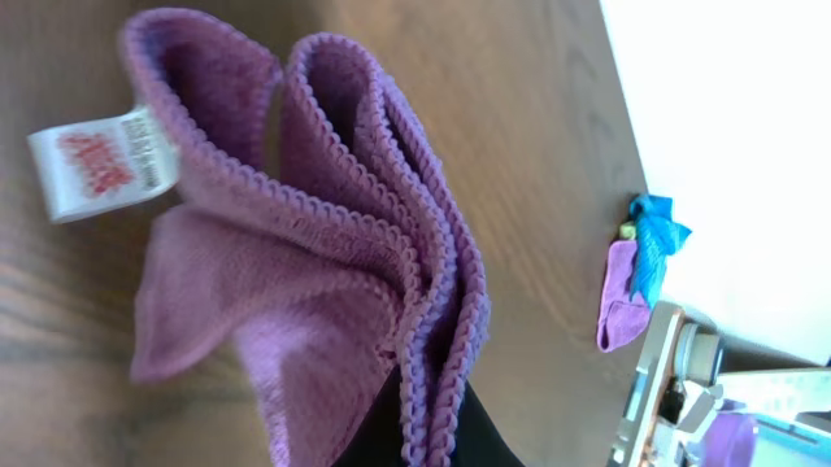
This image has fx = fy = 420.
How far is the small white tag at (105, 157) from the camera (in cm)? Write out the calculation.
Real size: about 3.6 cm
Opposite edges: (95, 121), (119, 207)
Size in the image = sqrt((119 - 95)^2 + (207 - 121)^2) = 89 px
Depth = focal length * real size / size in the image = 420 * 3.6 / 89 = 17.0 cm
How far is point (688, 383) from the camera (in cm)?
129.6
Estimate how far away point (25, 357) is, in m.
0.167
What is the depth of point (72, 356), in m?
0.178
